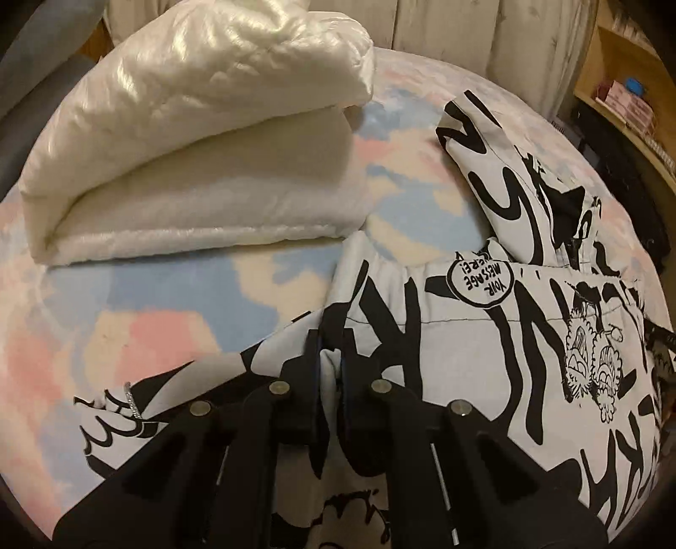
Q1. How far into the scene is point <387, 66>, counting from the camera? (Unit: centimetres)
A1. around 52.0cm

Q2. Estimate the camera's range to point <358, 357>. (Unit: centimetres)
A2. around 9.6cm

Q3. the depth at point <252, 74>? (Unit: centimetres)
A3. around 8.5cm

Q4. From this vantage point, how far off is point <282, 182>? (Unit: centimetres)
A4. around 14.3cm

